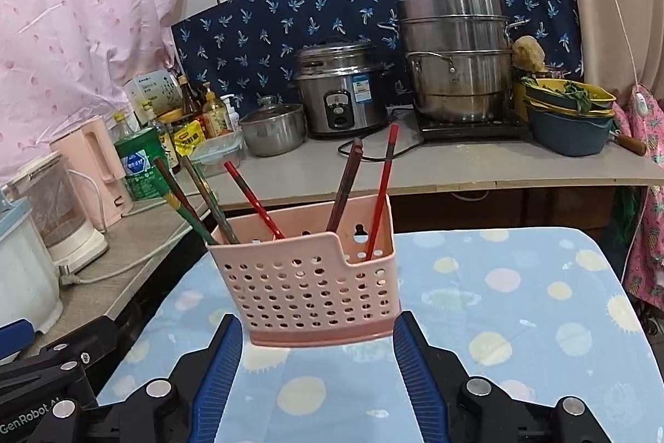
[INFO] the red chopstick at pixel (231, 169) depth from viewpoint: 35.8 centimeters
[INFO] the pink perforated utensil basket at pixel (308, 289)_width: 17.9 centimeters
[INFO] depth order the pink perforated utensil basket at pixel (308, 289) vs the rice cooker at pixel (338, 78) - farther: the rice cooker
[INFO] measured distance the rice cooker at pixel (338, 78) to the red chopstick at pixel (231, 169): 57.8 centimeters
